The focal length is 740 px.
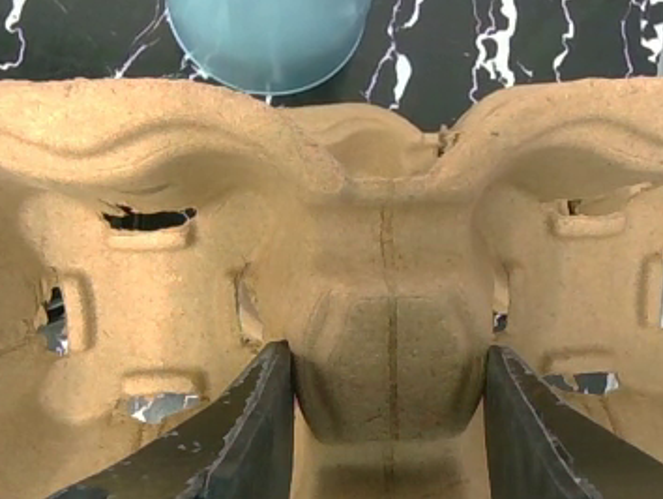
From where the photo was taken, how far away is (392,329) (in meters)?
0.13

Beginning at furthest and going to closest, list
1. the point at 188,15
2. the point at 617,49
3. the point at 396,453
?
1. the point at 617,49
2. the point at 188,15
3. the point at 396,453

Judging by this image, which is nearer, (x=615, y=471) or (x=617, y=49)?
(x=615, y=471)

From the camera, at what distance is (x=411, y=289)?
0.13 meters

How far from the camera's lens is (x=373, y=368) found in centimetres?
13.6

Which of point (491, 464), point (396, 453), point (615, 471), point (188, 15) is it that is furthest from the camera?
point (188, 15)

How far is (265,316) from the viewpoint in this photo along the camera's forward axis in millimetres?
168

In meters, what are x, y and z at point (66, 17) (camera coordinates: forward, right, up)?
(0.390, -0.135, 0.118)

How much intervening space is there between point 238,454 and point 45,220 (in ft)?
0.31

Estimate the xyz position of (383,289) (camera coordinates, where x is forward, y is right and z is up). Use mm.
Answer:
(132, 9, -7)

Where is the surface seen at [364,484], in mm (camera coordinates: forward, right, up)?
(145, 7, -47)

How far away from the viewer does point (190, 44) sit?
1.248 ft

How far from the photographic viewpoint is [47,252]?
17.0 cm

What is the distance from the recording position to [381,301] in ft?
0.43

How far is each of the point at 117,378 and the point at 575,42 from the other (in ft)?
1.13

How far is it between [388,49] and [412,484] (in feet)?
1.00

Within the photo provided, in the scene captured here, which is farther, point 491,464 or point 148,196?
point 148,196

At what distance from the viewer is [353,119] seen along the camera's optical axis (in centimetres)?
32.5

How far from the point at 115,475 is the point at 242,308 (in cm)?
8.9

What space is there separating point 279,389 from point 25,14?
0.34 meters

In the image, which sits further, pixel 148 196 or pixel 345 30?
pixel 345 30

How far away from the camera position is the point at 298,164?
0.429 ft
